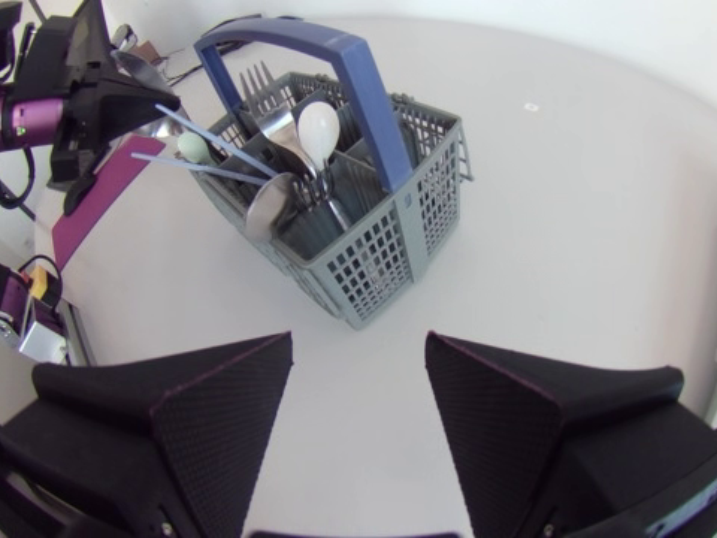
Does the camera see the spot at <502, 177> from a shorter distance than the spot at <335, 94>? No
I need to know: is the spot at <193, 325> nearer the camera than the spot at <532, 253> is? No
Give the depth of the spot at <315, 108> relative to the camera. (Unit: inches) 7.9
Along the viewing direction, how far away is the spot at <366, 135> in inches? 6.4
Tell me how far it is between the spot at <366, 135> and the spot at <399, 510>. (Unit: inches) 9.8
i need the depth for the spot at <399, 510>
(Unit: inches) 7.9
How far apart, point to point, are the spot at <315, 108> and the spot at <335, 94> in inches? 3.7
